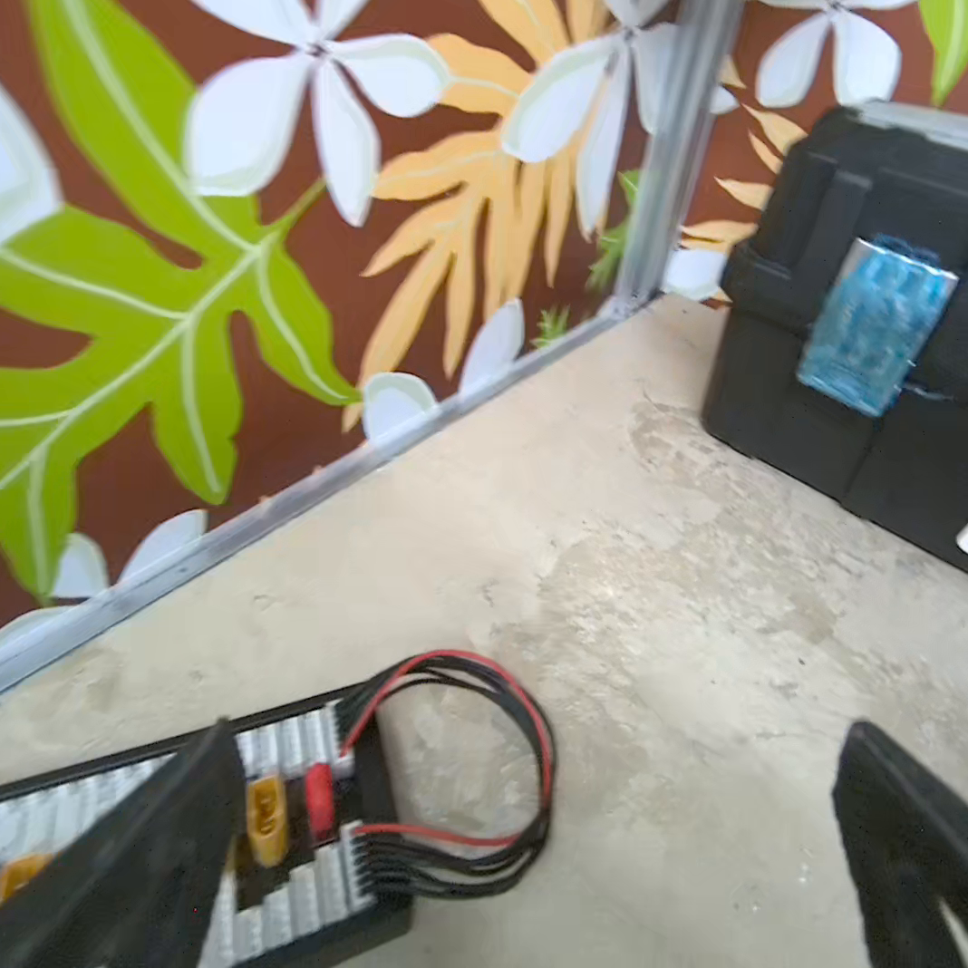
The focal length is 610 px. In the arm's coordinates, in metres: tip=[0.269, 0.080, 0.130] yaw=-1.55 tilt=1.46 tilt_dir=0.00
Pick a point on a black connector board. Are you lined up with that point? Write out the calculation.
Black connector board: at (62, 818)
Spot straight below the gripper: below the picture
Error right in the picture ≈ -0.115 m
Error up in the picture ≈ 0.030 m
Picture right, in the arm's axes = (cos(yaw), sin(yaw)) = (cos(-1.55), sin(-1.55)) = (0.021, -1.000)
Picture up, in the arm's axes = (-sin(yaw), cos(yaw)) = (1.000, 0.021)
Move = error right × picture right + error up × picture up = -0.115 × (0.021, -1.000) + 0.030 × (1.000, 0.021) = (0.028, 0.116) m
Goal = tip + move = (0.269, 0.080) + (0.028, 0.116) = (0.297, 0.196) m
Distance to move = √(0.028² + 0.116²) = 0.119 m
Lined up (within 0.02 m)? 0.119 ≥ 0.02, so no
